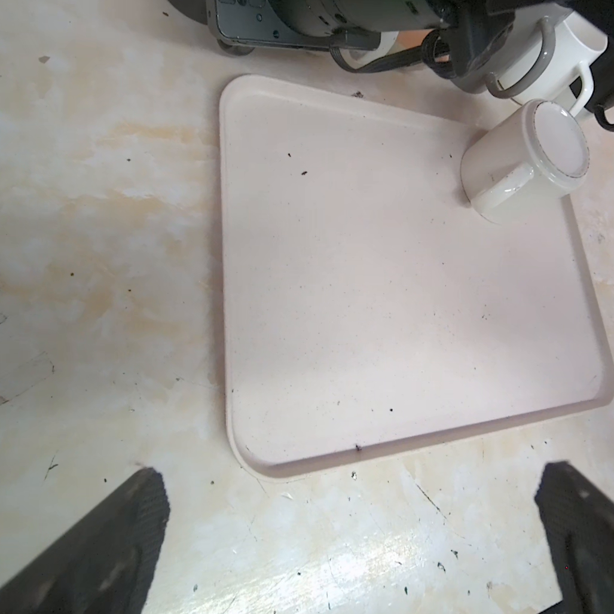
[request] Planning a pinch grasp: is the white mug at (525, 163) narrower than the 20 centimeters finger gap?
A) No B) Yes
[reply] B
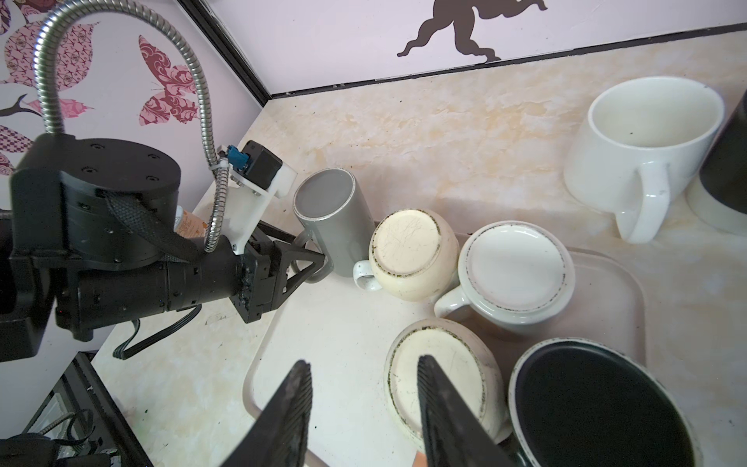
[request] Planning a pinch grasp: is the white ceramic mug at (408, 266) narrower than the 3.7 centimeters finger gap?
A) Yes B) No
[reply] B
